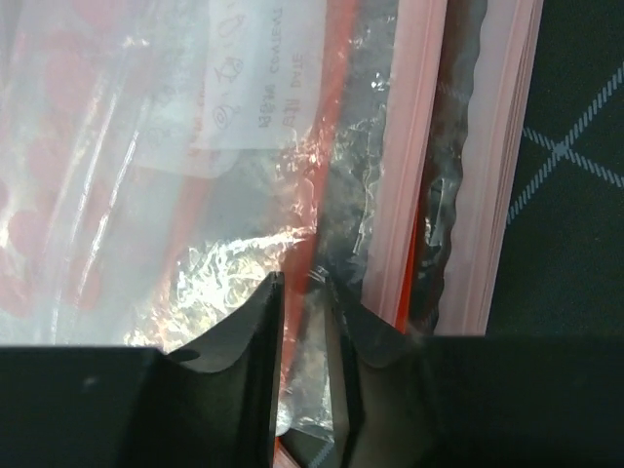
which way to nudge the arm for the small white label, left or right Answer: Left.
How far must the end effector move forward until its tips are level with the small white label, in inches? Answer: 2.4 inches.
